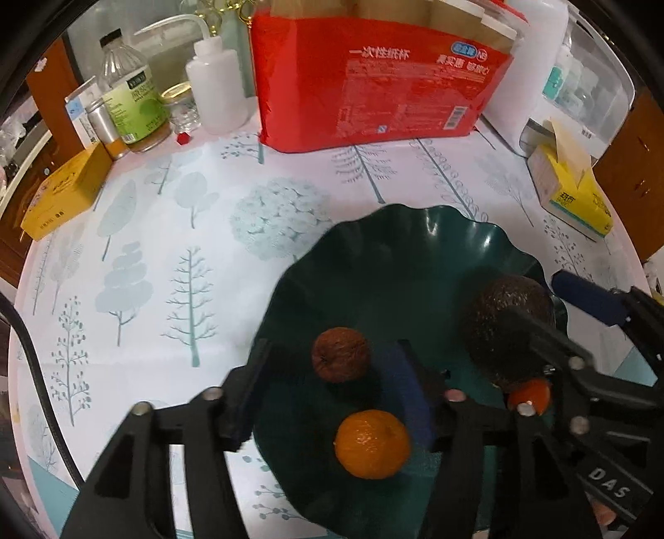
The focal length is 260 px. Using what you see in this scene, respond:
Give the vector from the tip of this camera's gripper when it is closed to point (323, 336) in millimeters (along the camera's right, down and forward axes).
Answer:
(-4, -5, 3)

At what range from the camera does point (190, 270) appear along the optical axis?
179 mm

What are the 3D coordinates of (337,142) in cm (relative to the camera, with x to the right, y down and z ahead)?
(0.7, -14.2, 23.3)

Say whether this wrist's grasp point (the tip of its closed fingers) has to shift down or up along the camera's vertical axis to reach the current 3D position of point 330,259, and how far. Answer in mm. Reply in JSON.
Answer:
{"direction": "up", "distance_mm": 49}

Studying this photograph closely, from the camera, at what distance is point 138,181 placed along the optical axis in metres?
0.225

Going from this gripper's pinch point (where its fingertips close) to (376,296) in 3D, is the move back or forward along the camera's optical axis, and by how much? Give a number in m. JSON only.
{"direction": "forward", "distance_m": 0.036}

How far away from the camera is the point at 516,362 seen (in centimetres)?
10.3

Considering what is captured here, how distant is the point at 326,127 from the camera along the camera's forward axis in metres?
0.209

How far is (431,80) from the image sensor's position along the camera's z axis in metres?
0.173

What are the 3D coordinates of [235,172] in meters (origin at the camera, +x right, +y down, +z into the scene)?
(-0.095, -0.109, 0.225)

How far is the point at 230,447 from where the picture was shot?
0.062 metres

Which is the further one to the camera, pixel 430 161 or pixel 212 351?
pixel 430 161

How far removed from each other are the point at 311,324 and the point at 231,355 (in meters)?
0.059

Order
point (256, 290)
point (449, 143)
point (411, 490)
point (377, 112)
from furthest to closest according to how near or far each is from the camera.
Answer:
point (449, 143), point (377, 112), point (256, 290), point (411, 490)

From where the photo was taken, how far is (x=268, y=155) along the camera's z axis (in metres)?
0.236

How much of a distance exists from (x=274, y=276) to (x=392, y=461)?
0.140 m

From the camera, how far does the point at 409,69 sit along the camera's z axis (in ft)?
0.515

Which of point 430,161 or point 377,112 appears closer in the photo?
point 377,112

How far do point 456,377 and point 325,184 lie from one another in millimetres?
189

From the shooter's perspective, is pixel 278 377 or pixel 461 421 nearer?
pixel 461 421

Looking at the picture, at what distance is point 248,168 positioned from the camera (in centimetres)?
22.7

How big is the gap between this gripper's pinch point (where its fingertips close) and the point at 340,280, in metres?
0.048

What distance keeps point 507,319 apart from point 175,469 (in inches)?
8.80

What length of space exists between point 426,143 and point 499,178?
0.331ft

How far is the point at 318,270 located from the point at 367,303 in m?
0.039

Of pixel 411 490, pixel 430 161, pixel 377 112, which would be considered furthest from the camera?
pixel 430 161

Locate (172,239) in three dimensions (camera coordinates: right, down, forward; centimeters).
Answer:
(-13.8, -3.6, 19.1)
